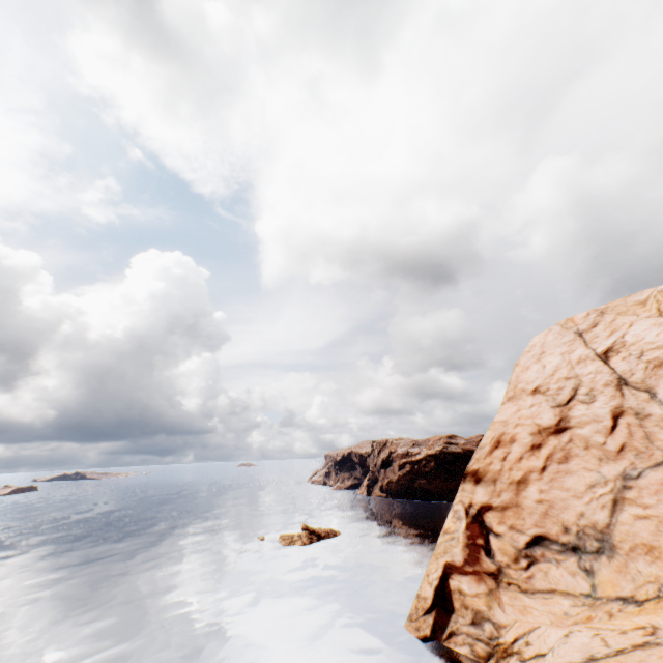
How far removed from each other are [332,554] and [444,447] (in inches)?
1694

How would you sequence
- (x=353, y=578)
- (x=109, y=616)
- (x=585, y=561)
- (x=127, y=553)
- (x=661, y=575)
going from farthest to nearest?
(x=127, y=553), (x=353, y=578), (x=109, y=616), (x=585, y=561), (x=661, y=575)

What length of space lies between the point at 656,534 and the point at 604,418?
9833mm

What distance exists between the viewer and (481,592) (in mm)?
25984

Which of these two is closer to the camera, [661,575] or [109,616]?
[661,575]

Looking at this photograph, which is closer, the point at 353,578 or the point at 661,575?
the point at 661,575

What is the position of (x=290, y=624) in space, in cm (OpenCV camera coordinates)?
(-347, 2483, 2812)

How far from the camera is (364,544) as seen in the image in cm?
4950

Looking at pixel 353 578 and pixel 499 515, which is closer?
pixel 499 515

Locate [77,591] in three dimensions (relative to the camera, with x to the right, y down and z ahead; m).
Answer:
(-28.29, 28.87, 36.88)

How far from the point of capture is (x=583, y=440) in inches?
1196

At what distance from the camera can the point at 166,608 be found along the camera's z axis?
31.8 meters

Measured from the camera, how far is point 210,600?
33.2 meters

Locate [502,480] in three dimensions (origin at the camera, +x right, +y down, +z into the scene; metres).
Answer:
(17.62, 15.27, 34.06)

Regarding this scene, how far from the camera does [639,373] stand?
2914cm

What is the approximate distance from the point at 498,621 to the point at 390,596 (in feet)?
38.4

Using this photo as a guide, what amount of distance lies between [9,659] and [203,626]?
1360 cm

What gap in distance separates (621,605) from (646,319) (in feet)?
77.5

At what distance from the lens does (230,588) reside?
35.7 m

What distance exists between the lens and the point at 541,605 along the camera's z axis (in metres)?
25.2

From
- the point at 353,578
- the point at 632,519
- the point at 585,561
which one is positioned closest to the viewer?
the point at 632,519

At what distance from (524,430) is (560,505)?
25.0ft

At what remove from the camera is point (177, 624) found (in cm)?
2886
